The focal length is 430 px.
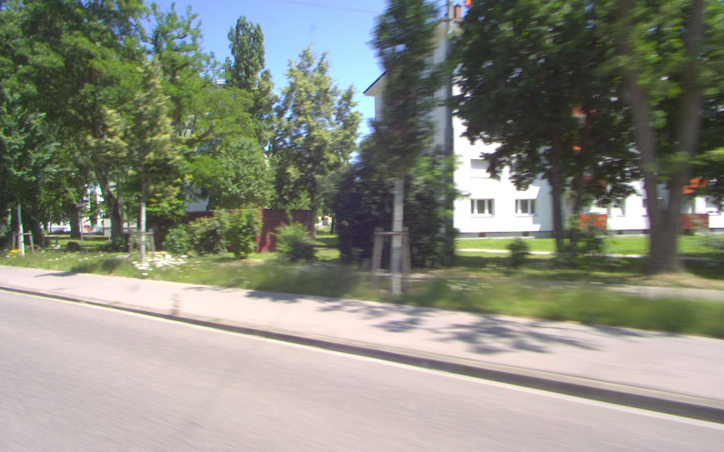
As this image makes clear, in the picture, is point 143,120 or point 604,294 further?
point 143,120

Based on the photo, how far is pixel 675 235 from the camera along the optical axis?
385 inches

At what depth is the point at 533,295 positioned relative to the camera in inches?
301

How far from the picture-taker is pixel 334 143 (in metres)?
23.9

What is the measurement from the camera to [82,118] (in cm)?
2129

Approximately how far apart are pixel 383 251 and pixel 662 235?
22.3 ft

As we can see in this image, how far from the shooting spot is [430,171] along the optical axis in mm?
12814

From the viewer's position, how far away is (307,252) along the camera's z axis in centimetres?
1534

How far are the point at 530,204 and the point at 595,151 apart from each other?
718 inches

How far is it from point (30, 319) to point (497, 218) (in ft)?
92.3

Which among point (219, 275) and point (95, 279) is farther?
point (95, 279)

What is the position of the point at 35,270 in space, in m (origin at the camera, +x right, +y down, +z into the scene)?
(-11.26, 1.46, 14.63)

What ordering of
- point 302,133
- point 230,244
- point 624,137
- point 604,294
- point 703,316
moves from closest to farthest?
point 703,316 → point 604,294 → point 624,137 → point 230,244 → point 302,133

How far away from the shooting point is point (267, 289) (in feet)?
31.3

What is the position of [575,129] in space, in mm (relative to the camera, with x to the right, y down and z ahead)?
(7271, -3171, 14978)

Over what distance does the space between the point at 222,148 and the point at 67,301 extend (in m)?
31.5

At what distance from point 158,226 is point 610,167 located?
69.3ft

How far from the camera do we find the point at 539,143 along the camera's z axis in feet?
50.8

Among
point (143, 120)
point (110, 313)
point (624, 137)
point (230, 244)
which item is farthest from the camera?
point (230, 244)

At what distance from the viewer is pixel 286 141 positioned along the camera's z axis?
78.7 feet

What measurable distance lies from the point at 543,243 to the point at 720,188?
15422 millimetres

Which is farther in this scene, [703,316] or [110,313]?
[110,313]

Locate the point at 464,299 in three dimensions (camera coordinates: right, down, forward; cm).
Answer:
(175, 120, 744)
